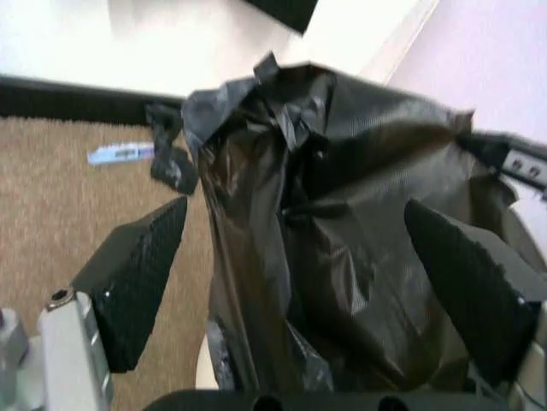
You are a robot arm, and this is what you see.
Give the 3D distance separating the point at [523, 128] and the point at [42, 253]. Answer in centimeters.
76.9 cm

Measure how far the point at [427, 105] and the point at [424, 150] are from each other. Answer in centimeters.
2.8 cm

What's the z-distance of the point at [199, 56] from the camera (centimeters)?
46.9 cm

